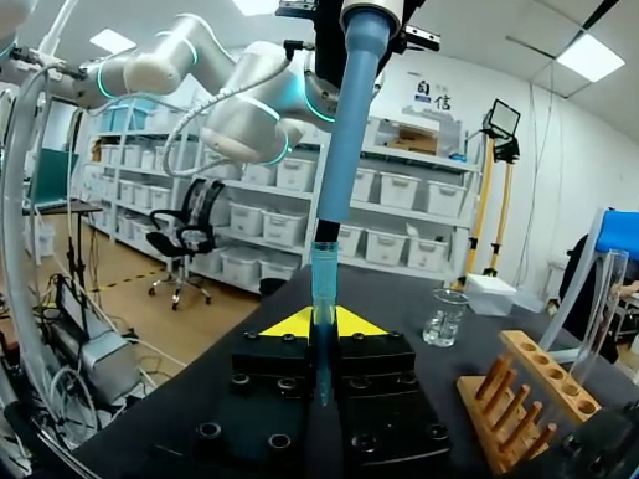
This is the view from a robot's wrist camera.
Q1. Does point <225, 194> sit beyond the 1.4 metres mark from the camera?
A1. Yes

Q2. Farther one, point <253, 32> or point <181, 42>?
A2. point <253, 32>

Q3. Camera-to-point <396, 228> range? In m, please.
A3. 2.15

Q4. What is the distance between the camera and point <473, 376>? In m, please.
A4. 0.26

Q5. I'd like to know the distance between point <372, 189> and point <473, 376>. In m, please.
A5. 1.73

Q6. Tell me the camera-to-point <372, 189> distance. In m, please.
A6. 1.89

